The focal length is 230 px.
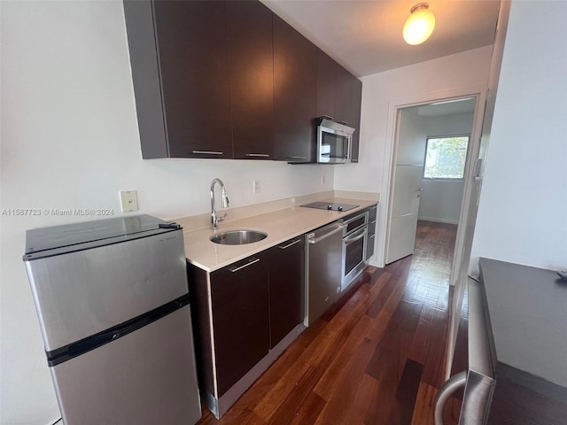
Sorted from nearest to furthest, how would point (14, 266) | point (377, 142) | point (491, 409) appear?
1. point (491, 409)
2. point (14, 266)
3. point (377, 142)

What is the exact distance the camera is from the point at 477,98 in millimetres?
2266

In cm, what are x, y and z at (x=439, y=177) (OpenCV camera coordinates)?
(358, -80, 536)

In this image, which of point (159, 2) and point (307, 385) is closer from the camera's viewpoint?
point (159, 2)

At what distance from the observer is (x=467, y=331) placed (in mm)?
667

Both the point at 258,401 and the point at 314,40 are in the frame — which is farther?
the point at 314,40

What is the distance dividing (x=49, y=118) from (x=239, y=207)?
3.99 feet

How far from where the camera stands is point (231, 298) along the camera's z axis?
3.96 ft

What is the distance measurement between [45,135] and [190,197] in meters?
0.76

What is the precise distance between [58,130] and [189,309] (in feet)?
3.37

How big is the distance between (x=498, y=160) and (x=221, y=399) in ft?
5.47

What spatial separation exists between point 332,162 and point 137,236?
1929mm

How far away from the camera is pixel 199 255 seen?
122cm

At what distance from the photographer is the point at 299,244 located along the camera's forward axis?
1652 millimetres

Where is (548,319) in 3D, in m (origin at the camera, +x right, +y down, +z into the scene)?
(0.64, 0.26, 0.56)

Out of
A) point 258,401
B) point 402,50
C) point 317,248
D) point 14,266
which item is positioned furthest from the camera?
point 402,50

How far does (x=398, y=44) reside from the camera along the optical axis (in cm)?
208

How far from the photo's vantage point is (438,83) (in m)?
2.42

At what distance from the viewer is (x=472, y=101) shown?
4.04 meters

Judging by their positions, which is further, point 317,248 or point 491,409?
point 317,248

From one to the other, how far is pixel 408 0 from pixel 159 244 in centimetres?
207

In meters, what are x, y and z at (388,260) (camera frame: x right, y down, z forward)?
(1.39, 0.64, 3.11)

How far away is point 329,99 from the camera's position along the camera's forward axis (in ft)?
7.41
